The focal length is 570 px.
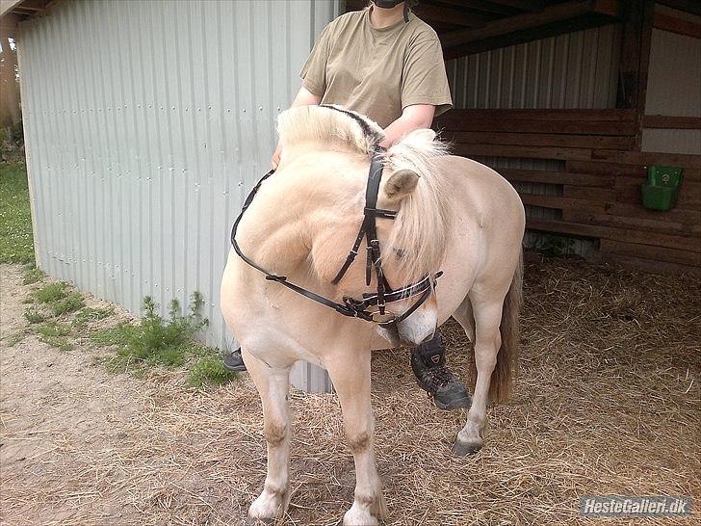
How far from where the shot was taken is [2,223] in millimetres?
9117

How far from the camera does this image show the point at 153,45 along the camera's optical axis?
14.3 ft

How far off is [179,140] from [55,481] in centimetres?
250

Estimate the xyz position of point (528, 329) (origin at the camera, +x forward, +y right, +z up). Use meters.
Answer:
(4.83, 1.50, -0.57)

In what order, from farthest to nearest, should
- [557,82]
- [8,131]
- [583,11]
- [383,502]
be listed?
[8,131] > [557,82] > [583,11] > [383,502]

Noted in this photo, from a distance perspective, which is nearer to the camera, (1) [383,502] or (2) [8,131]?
(1) [383,502]

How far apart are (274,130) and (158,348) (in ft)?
6.20

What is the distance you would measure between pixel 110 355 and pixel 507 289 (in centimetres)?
299

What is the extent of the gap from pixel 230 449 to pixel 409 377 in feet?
4.54

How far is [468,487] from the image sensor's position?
108 inches

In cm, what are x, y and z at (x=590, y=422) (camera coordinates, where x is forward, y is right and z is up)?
(335, 141, -93)

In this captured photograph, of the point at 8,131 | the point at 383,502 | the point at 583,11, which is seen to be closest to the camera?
the point at 383,502

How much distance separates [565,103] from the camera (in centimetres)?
709

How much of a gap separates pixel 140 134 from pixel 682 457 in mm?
4377

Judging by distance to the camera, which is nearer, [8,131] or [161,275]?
[161,275]

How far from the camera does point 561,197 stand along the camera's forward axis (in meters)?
7.00

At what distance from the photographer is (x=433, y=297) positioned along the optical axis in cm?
172

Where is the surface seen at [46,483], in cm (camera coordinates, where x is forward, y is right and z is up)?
(282, -150, -109)

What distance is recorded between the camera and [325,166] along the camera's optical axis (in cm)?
168

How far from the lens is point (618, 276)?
6.23 m

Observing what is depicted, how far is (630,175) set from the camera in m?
6.41

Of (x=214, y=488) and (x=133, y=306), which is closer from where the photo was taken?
(x=214, y=488)

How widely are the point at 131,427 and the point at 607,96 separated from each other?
6.24 metres
